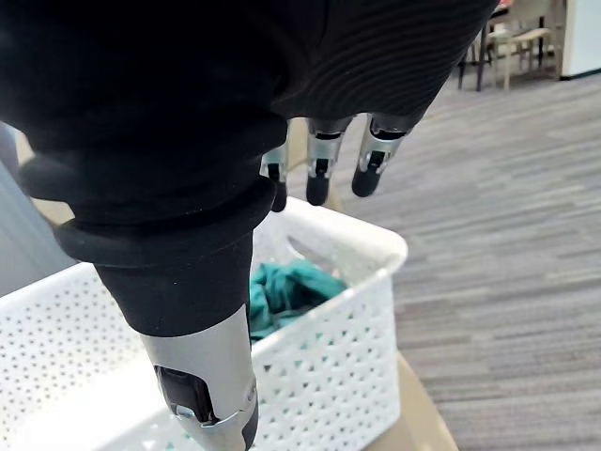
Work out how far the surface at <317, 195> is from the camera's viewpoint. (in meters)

0.173 meters

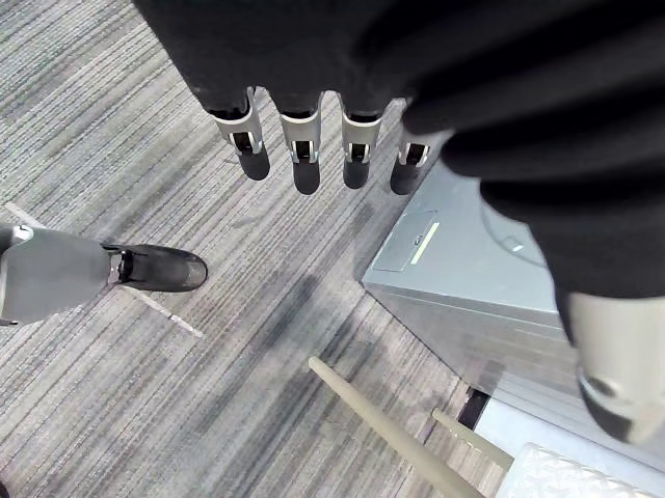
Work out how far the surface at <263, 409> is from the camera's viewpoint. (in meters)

0.572 meters

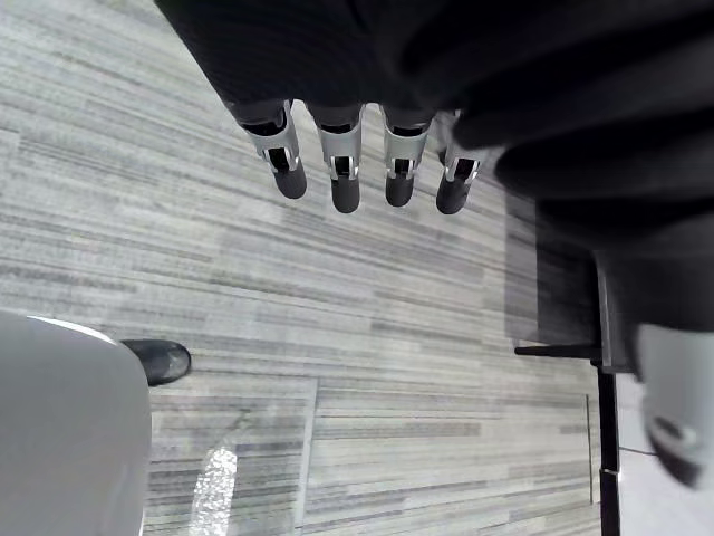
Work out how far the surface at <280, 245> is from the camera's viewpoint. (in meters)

0.606 meters

